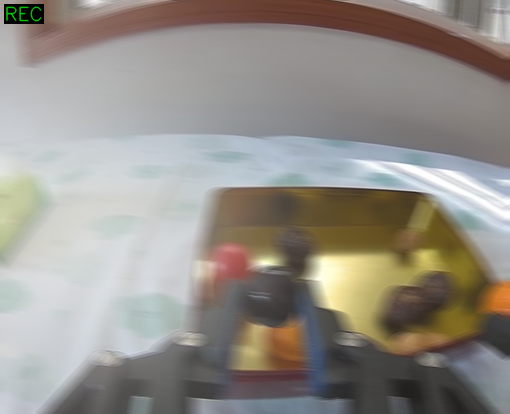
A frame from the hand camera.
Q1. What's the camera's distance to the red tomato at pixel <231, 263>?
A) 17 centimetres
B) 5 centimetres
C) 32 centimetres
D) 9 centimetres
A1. A) 17 centimetres

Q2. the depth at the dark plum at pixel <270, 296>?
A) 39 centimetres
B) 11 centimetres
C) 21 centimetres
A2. B) 11 centimetres

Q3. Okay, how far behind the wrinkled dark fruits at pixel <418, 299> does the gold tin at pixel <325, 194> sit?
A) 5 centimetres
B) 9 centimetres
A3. B) 9 centimetres

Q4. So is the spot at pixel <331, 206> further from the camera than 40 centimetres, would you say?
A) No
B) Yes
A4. A) No

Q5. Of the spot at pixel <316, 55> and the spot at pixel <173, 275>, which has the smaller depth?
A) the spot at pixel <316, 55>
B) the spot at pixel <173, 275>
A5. B) the spot at pixel <173, 275>

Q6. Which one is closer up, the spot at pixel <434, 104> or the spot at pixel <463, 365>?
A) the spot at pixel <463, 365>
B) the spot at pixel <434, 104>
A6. A) the spot at pixel <463, 365>

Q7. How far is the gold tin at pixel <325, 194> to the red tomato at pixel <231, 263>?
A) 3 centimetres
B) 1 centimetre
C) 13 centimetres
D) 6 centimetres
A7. C) 13 centimetres

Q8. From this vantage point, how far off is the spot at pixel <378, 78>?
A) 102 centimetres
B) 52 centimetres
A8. B) 52 centimetres

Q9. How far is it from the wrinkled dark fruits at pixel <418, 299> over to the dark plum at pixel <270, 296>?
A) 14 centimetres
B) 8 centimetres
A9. A) 14 centimetres

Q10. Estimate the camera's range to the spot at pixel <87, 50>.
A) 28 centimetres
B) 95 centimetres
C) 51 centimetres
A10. C) 51 centimetres

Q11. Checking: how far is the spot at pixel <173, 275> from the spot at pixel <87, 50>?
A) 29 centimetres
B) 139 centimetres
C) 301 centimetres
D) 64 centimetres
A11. D) 64 centimetres

